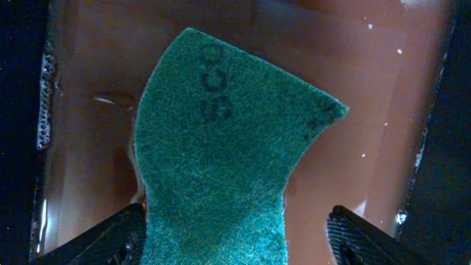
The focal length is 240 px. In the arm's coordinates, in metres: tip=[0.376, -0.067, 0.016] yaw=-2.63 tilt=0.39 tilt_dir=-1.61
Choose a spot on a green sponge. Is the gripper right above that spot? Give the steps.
Green sponge: at (232, 118)
Where the gripper would land: (235, 217)
Gap right in the image: about -0.003 m
Gap up in the image: about 0.040 m
Image right, in the arm's axes = (cos(yaw), sin(yaw)) = (cos(-2.63), sin(-2.63)) = (-0.872, -0.490)
Image up, in the arm's axes = (-sin(yaw), cos(yaw)) = (0.490, -0.872)
Move = gap right * image right + gap up * image up = -0.003 * (-0.872, -0.490) + 0.040 * (0.490, -0.872) = (0.022, -0.033) m
Goal = tip + move = (0.376, -0.067) + (0.022, -0.033) = (0.398, -0.100) m
Length of the move = sqrt(0.022^2 + (-0.033)^2) = 0.040 m
Lined up (within 0.02 m)? 0.040 >= 0.02, so no
